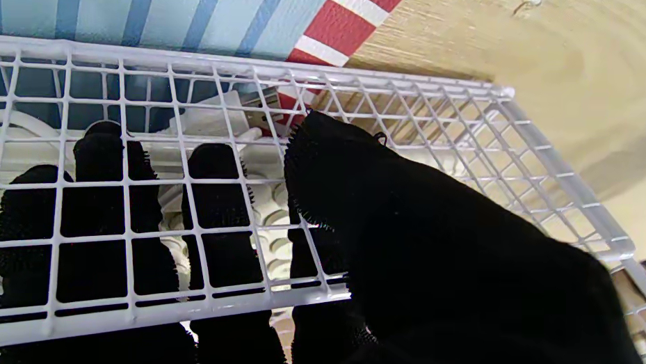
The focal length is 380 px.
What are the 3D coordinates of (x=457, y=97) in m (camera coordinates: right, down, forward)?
(0.054, -0.035, 0.167)

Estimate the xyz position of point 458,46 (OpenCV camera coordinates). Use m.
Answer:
(0.049, -0.050, 0.151)

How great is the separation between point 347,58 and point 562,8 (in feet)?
0.259

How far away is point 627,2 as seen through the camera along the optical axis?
0.519 ft

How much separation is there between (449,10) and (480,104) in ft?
0.171

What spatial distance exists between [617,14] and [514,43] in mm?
40

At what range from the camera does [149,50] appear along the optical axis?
0.350 ft

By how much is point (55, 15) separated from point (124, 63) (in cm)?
2.1

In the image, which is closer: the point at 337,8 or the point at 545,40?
the point at 337,8

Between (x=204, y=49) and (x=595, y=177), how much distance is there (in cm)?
32.9

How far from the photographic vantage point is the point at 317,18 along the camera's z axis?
0.392ft

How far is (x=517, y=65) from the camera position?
173mm

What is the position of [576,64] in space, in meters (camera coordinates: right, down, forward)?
(0.108, -0.051, 0.184)

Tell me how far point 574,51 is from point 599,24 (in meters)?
0.013

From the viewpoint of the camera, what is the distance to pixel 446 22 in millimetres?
139

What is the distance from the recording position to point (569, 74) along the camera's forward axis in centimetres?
19.0

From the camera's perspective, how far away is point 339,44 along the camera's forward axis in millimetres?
131

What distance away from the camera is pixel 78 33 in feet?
0.322

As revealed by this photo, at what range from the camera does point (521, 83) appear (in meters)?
0.184
